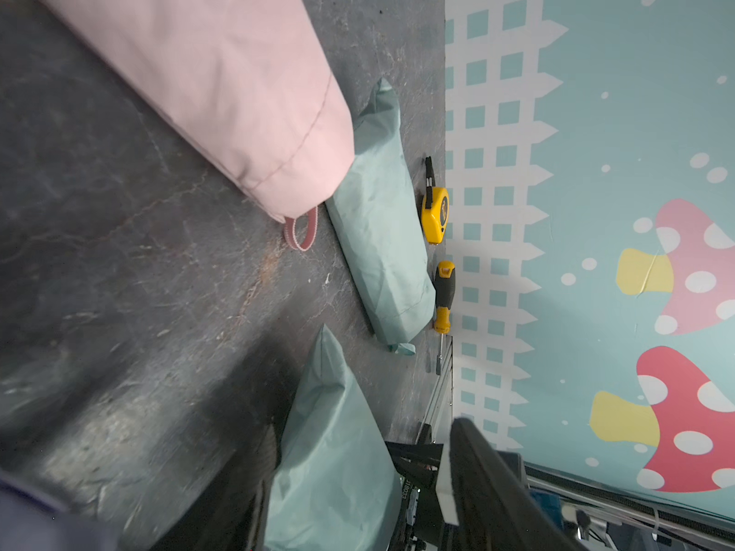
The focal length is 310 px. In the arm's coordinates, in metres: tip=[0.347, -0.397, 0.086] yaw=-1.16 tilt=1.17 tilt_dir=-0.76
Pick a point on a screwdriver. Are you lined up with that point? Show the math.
Screwdriver: at (445, 274)
Going straight down, the gripper lands at: (204, 394)
Gap right in the picture ≈ 0.389 m
Gap up in the picture ≈ 0.002 m
Picture right, in the arm's axes = (cos(yaw), sin(yaw)) = (cos(-1.16), sin(-1.16)) = (0.399, -0.917)
Picture up, in the arm's axes = (-sin(yaw), cos(yaw)) = (0.917, 0.399)
Move = gap right × picture right + gap up × picture up = 0.389 × (0.399, -0.917) + 0.002 × (0.917, 0.399) = (0.157, -0.356) m
Goal = tip + move = (0.347, -0.397) + (0.157, -0.356) = (0.504, -0.753) m
Length of the move = √(0.157² + (-0.356)²) = 0.389 m
Lined up (within 0.02 m)? 0.389 ≥ 0.02, so no
